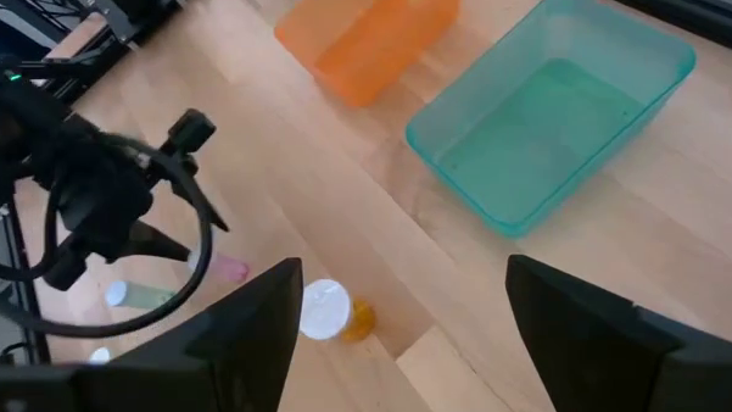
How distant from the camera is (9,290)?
54.6cm

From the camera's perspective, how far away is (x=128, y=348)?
0.44 metres

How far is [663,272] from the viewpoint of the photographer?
28.9cm

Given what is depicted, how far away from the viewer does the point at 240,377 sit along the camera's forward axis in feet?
0.22

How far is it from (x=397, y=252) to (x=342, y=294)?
3.44 inches

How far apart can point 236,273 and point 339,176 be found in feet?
0.49

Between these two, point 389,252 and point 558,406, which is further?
point 389,252

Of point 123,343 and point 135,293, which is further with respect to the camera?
point 123,343

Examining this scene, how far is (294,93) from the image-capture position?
19.57 inches

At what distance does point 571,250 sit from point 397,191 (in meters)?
0.16

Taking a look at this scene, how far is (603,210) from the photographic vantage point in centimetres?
31.9

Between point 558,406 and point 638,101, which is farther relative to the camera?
point 638,101

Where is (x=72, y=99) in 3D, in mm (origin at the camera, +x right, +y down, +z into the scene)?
(-502, -182, 678)

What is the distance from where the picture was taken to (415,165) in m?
0.40

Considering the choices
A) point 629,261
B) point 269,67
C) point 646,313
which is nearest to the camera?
point 646,313

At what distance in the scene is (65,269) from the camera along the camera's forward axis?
314mm

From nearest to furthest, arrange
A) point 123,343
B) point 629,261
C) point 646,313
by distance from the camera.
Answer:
point 646,313 → point 629,261 → point 123,343

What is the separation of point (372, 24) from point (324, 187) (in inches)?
8.62

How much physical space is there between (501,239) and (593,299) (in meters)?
0.27

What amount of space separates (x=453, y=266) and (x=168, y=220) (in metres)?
0.35

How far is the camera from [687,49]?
277 millimetres

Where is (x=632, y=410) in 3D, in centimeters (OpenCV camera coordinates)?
(4.3, 3.3, 6.3)

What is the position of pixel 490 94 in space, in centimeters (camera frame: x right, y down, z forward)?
(11.6, -10.4, 36.8)
